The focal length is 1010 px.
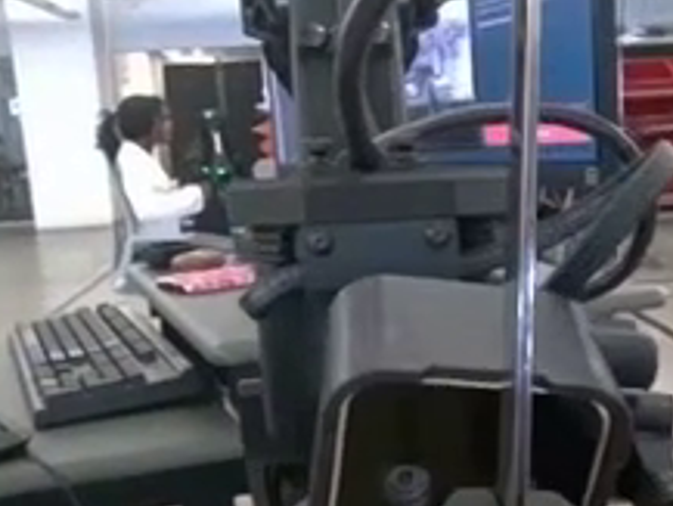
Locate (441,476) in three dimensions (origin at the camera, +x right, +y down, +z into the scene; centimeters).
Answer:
(1.8, 3.9, 17.1)

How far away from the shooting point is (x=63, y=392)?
0.923 meters

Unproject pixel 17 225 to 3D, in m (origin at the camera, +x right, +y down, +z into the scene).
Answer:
(-1.715, -0.136, 5.659)

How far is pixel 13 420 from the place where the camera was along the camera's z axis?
2.990 feet

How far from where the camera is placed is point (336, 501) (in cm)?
17.5

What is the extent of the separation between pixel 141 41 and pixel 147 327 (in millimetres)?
4604

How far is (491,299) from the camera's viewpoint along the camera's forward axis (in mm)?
192

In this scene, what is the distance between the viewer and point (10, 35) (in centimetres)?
550.2

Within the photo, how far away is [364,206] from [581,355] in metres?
0.074

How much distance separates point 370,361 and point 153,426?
0.752 meters

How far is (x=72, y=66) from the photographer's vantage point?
18.088 feet

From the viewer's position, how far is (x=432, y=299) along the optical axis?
19.0 centimetres

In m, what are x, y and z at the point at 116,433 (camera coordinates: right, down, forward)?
(-0.189, 0.157, 0.880)

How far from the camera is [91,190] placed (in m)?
5.573

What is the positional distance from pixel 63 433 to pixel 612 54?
0.553 m

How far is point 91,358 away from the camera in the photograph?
103.7cm
